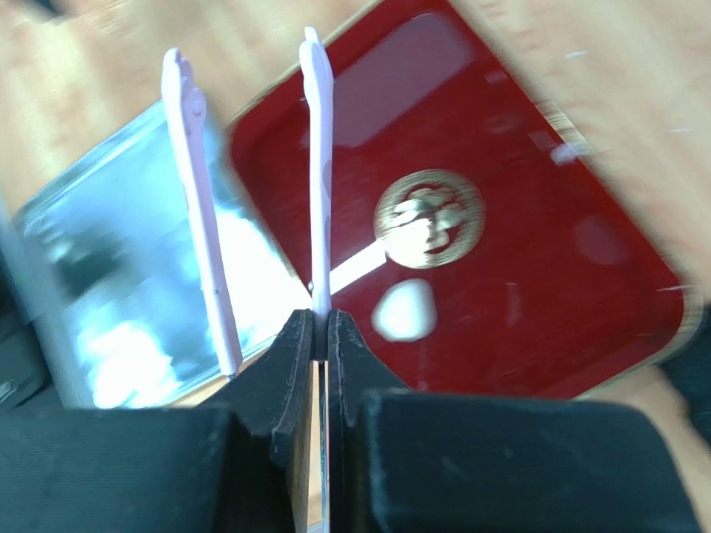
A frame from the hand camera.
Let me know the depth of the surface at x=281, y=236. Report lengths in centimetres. approximately 29.7 centimetres
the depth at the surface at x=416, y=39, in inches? approximately 11.3 inches
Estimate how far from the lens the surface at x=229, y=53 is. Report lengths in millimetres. approximately 321 millimetres
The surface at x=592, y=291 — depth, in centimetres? approximately 25.5 centimetres
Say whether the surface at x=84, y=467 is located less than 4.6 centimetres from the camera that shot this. yes
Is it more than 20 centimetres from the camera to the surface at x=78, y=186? yes
